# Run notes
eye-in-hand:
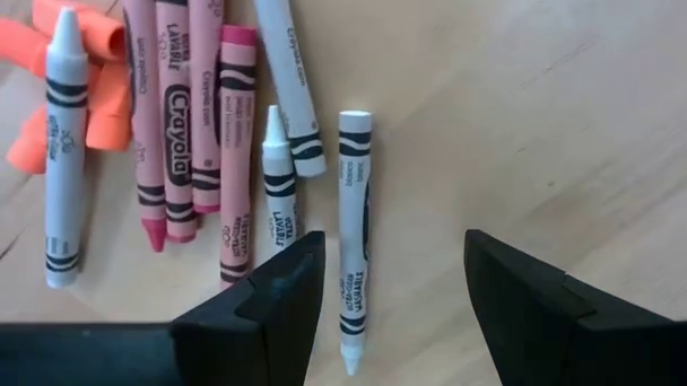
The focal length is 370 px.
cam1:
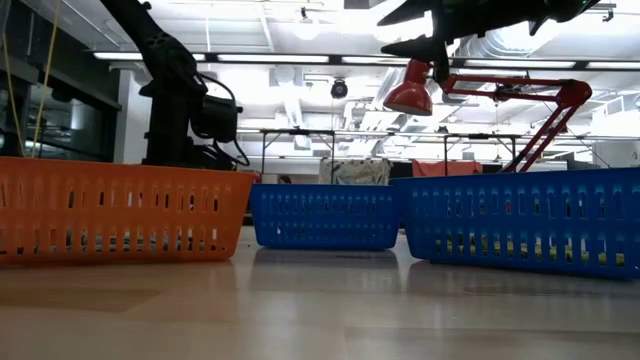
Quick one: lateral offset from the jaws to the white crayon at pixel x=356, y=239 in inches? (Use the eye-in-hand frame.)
left 0.5

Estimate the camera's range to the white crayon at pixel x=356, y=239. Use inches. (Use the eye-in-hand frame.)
4.3

